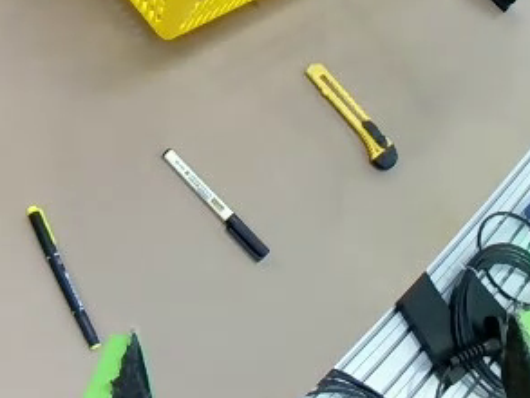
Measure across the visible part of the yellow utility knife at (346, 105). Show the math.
Real size ≈ 14.5 cm
Opposite edges: (316, 63), (392, 167)
Apparent size = sqrt((392 - 316)^2 + (167 - 63)^2) = 129 px
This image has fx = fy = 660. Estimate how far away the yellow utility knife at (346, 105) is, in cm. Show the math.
Depth = focal length * real size / apparent size = 660 * 14.5 / 129 = 74.2 cm
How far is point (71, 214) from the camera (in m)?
0.56
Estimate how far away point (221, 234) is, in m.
0.61
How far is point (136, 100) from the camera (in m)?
0.64
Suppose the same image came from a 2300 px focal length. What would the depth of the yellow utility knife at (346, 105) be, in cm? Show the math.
Depth = focal length * real size / apparent size = 2300 * 14.5 / 129 = 258.5 cm
